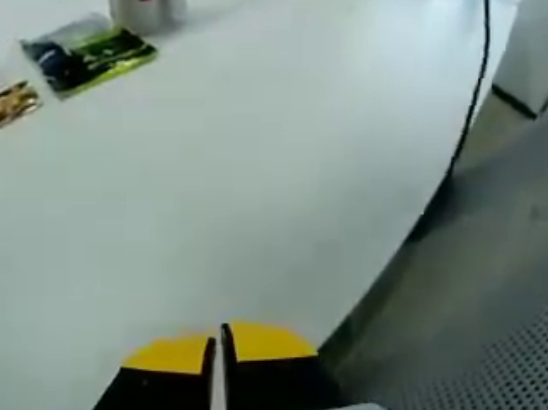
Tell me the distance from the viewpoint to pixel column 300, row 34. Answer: Around 15.7 in.
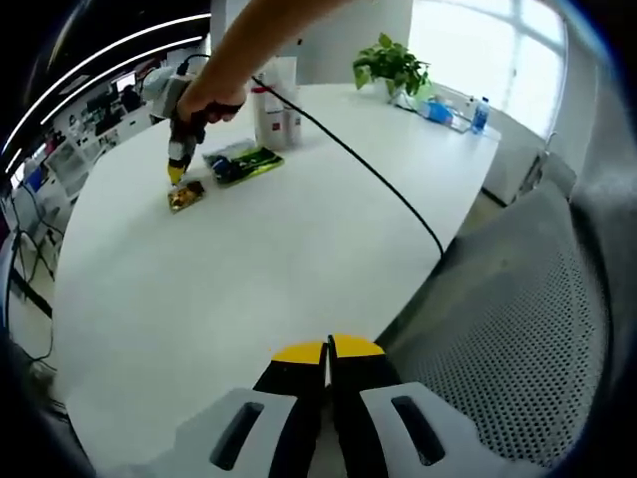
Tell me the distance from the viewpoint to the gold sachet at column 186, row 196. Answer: Around 11.0 in.
